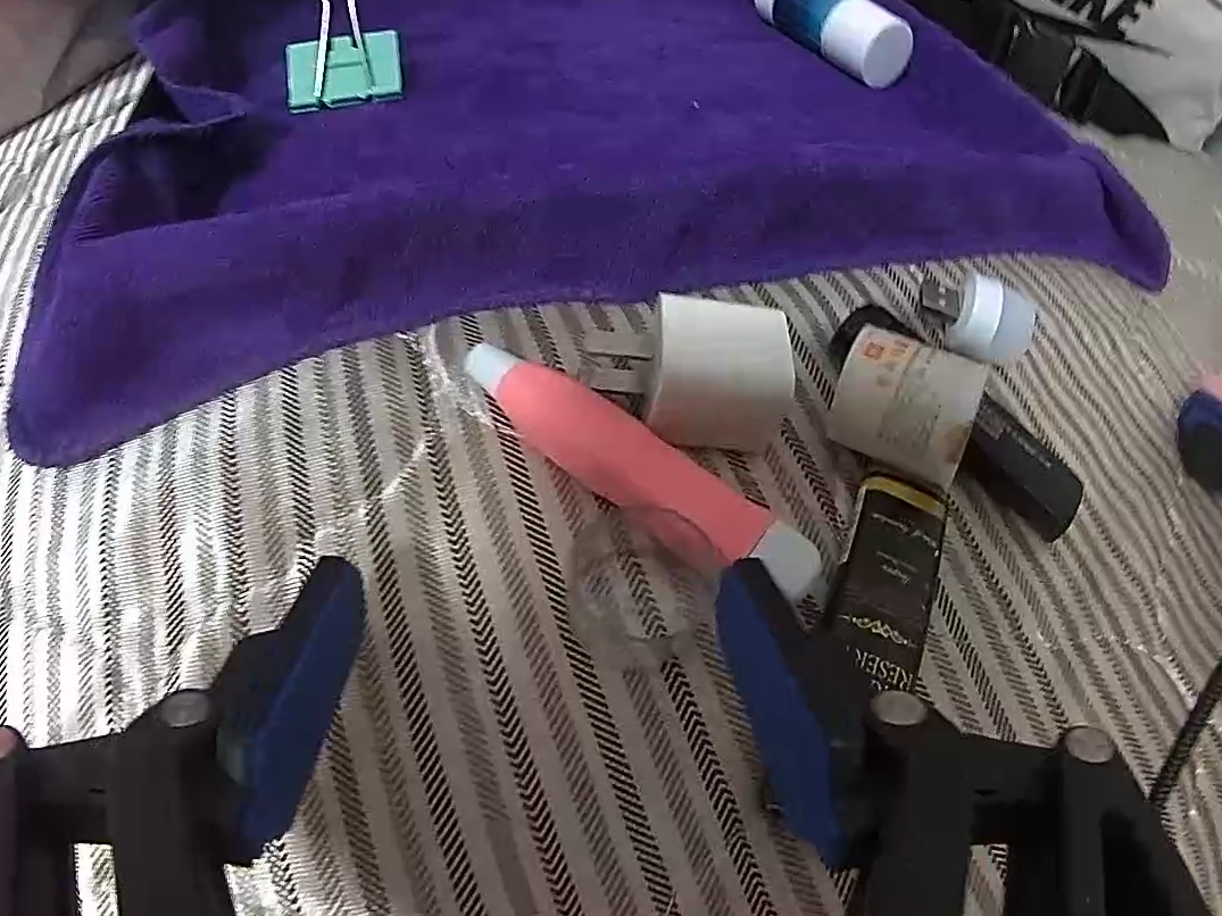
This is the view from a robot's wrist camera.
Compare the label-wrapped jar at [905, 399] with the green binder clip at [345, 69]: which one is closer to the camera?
the label-wrapped jar
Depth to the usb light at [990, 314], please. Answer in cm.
It's about 16.0 centimetres away.
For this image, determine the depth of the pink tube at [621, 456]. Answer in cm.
Somewhere near 13.9 centimetres.
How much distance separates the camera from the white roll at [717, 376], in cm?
The camera is 13.6 centimetres from the white roll at [717, 376].
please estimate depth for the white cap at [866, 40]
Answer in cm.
24.6 centimetres from the camera.
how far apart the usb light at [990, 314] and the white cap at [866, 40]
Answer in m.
My estimate is 0.156 metres.
